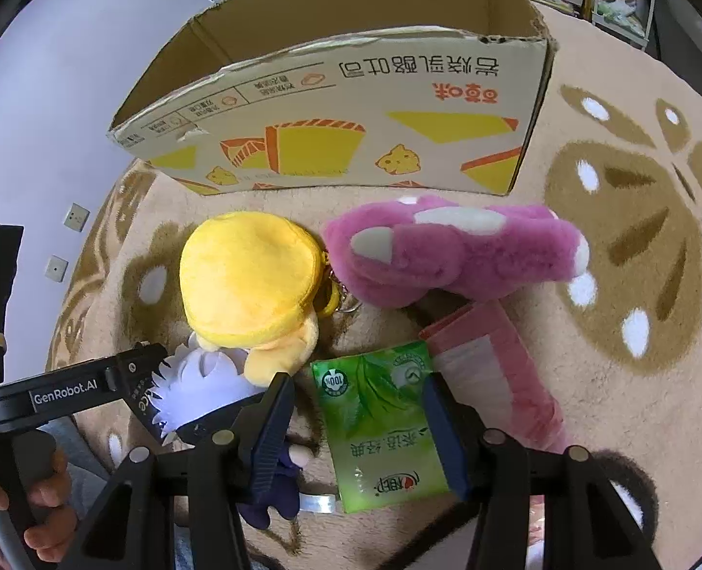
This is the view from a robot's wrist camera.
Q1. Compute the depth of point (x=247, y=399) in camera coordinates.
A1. 13.1 cm

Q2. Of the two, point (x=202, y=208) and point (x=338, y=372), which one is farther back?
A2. Point (x=202, y=208)

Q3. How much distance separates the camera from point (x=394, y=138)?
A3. 13.0 cm

